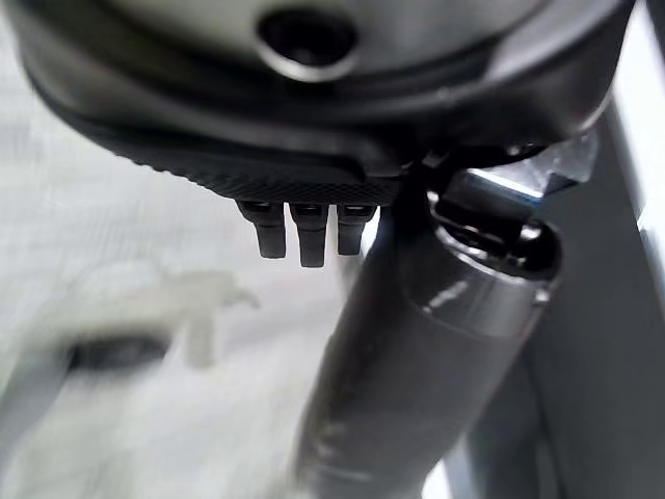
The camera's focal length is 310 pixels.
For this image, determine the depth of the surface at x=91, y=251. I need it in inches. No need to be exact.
About 20 inches.
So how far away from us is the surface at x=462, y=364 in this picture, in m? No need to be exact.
About 0.08 meters.
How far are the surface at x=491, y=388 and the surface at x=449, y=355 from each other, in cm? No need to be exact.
About 2 centimeters.
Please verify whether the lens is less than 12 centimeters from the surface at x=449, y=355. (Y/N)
Y.
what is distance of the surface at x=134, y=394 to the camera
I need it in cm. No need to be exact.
About 51 centimeters.
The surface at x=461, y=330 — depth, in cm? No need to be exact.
About 7 centimeters.
